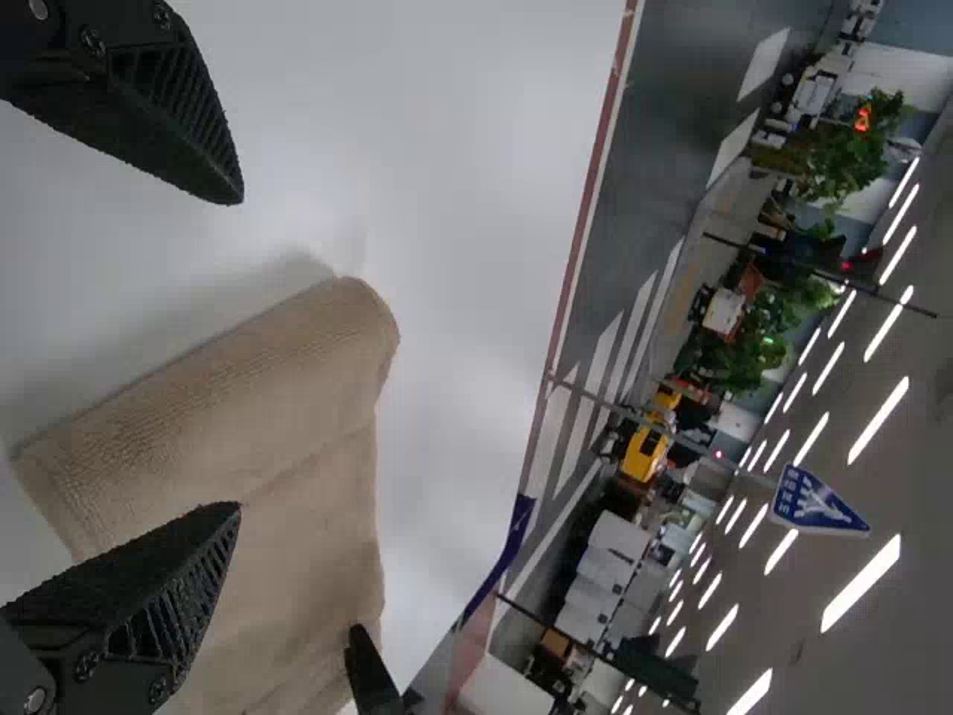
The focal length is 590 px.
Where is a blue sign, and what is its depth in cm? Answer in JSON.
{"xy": [806, 505], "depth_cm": 312.8}
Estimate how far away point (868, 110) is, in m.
7.674
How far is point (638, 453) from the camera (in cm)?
752.6
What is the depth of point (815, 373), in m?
8.738
